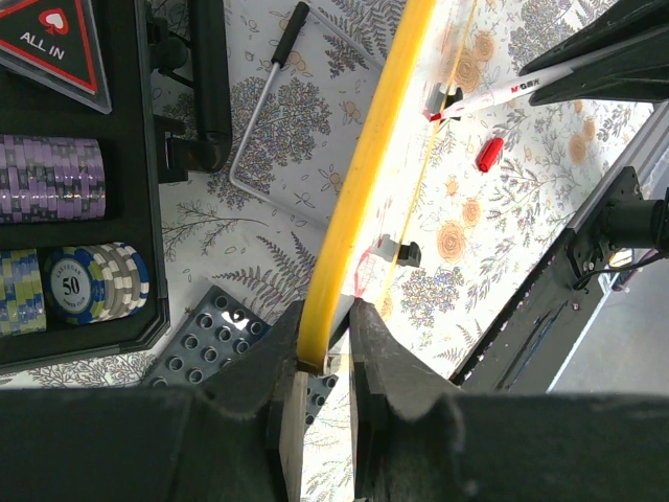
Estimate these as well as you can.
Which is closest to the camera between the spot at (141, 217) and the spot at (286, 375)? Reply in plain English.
Comparing how far the spot at (141, 217) and the spot at (286, 375) are from the camera, the nearer is the spot at (286, 375).
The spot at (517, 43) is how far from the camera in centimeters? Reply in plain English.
From the viewpoint of this photo, the spot at (517, 43) is 49.2 centimetres away.
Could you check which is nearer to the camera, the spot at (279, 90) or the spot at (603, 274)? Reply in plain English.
When the spot at (279, 90) and the spot at (603, 274) are compared by distance to the camera, the closer is the spot at (279, 90).
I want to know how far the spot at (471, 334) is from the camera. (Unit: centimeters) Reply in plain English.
The estimated depth of the spot at (471, 334) from the camera is 46.1 centimetres.
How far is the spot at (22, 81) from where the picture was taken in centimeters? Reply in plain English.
In camera coordinates, the spot at (22, 81) has a depth of 21.5 centimetres.
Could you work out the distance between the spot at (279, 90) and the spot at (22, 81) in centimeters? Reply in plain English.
The segment joining the spot at (279, 90) and the spot at (22, 81) has a length of 16.6 centimetres.
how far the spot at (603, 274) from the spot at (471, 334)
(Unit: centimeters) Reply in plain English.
The 3D distance between the spot at (603, 274) and the spot at (471, 334) comes to 26.9 centimetres.
